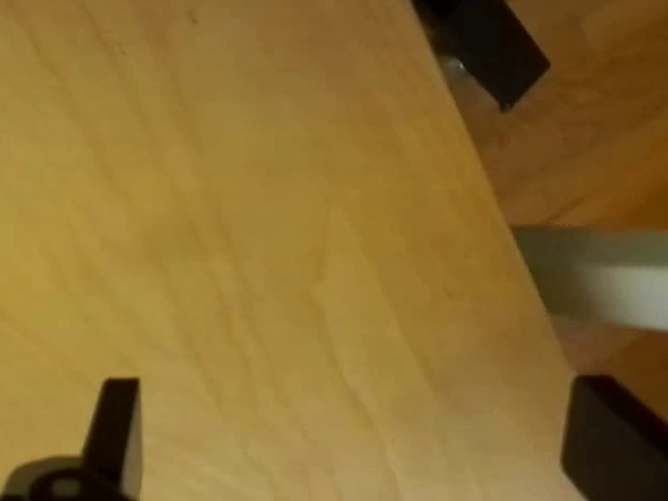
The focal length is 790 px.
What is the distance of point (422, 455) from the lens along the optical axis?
0.36 meters

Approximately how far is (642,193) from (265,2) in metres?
1.01

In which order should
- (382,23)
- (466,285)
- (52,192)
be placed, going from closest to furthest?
1. (52,192)
2. (382,23)
3. (466,285)

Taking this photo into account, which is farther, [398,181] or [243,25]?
[398,181]

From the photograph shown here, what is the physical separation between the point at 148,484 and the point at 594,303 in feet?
0.72

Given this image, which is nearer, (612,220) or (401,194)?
(401,194)

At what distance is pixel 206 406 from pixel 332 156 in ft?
0.39

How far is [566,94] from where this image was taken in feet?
3.87

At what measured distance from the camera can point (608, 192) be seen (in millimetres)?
1212

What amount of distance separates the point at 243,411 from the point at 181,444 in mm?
30

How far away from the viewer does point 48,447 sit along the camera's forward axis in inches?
12.69

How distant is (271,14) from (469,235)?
123 mm

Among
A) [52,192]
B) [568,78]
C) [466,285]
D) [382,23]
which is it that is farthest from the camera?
[568,78]

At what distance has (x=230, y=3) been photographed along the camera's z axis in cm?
31.6

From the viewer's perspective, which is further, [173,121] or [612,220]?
[612,220]

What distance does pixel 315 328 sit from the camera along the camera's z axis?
0.34 metres

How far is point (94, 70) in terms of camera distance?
1.011 ft

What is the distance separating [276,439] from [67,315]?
4.17 inches

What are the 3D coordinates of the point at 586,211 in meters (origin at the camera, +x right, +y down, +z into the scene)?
(0.352, -0.053, 1.208)

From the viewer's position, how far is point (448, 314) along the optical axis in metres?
0.35

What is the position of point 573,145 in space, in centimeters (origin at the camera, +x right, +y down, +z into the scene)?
(32.7, -14.4, 119.1)

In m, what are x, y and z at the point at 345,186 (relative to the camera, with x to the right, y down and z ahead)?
(0.004, -0.026, 0.336)

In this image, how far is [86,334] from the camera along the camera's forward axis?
32.0 cm
